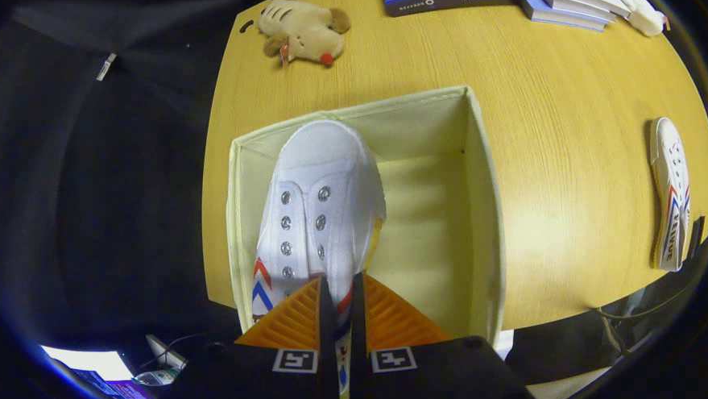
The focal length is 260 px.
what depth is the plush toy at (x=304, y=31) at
32.5 centimetres.
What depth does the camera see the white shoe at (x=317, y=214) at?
15.1 centimetres.
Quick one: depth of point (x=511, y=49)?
27.1 centimetres.
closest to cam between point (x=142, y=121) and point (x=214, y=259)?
Point (x=214, y=259).
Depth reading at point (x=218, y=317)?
78.5 centimetres.
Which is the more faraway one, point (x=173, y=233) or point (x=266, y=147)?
Point (x=173, y=233).
